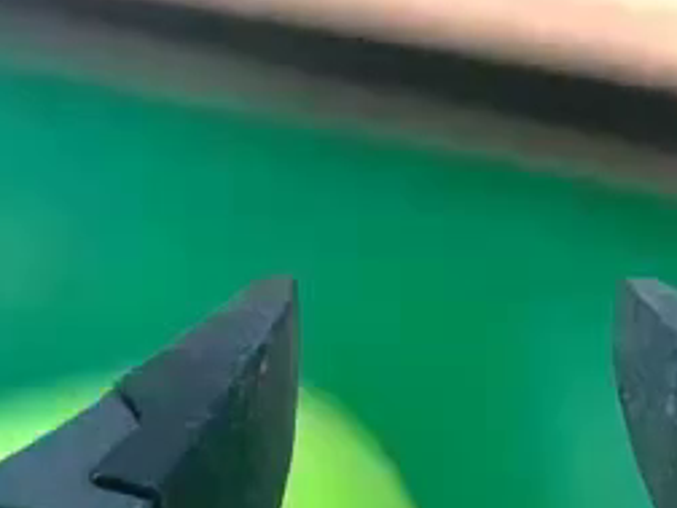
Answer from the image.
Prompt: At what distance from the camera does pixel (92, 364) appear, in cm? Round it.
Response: Somewhere near 24 centimeters.

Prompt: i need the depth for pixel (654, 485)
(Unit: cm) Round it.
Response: I'd say 9 centimeters.

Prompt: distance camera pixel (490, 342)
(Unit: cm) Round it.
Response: I'd say 21 centimeters.

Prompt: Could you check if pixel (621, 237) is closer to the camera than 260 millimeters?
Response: yes

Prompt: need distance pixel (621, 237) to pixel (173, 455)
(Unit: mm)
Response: Close to 152 millimeters.

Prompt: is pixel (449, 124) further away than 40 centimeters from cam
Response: no

